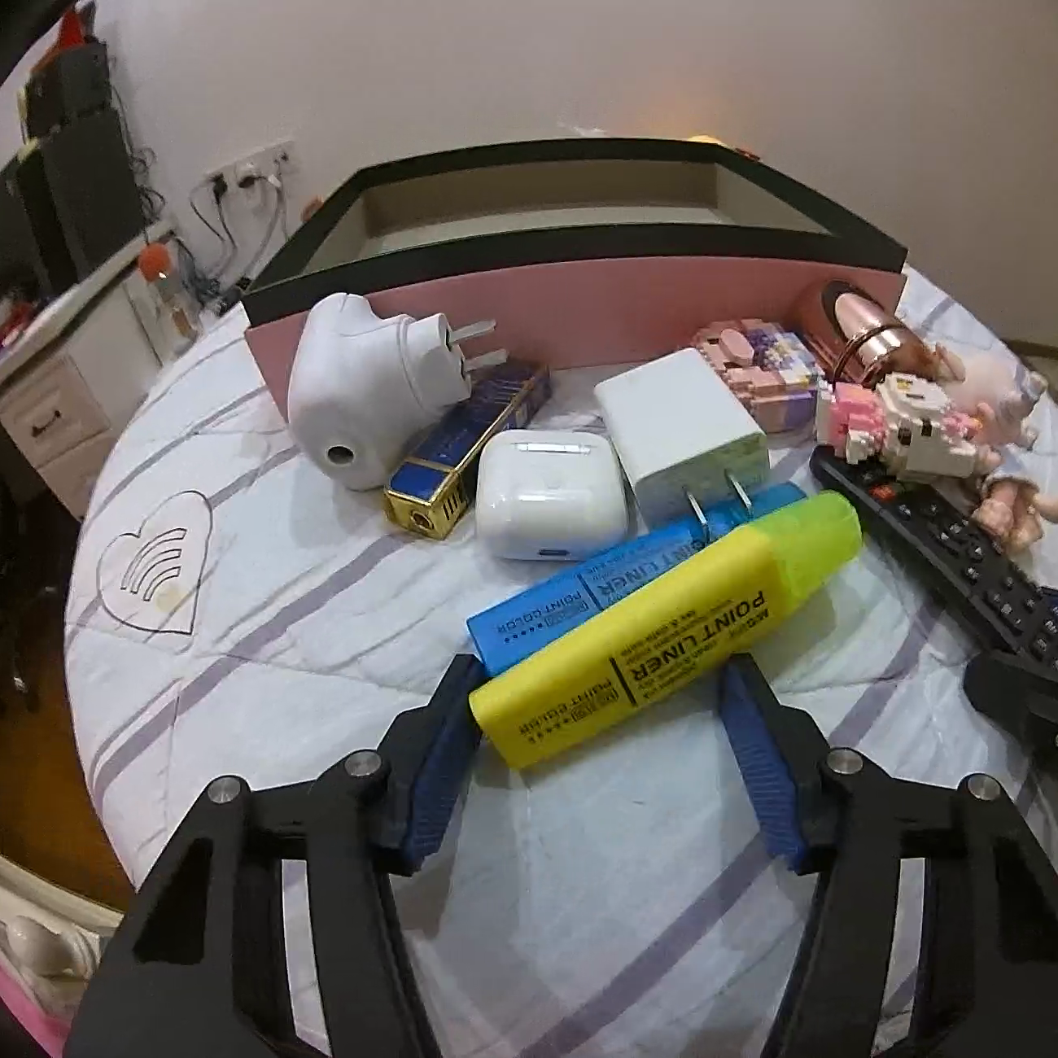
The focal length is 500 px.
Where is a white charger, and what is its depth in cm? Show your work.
Position in the image: (684, 432)
Opposite edges: (619, 458), (744, 408)
Size in the image = sqrt((744 - 619)**2 + (458 - 408)**2) = 135 px
True size ~ 3.8 cm
Distance = focal length * true size / size in the image = 500 * 3.8 / 135 = 14.1 cm
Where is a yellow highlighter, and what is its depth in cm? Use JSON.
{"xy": [660, 636], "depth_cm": 10.2}
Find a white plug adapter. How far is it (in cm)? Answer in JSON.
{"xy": [359, 391], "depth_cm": 12.7}
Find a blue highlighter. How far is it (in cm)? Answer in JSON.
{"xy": [611, 579], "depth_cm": 12.0}
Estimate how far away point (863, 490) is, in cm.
13.6
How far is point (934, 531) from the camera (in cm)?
12.6
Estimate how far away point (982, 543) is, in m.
0.125
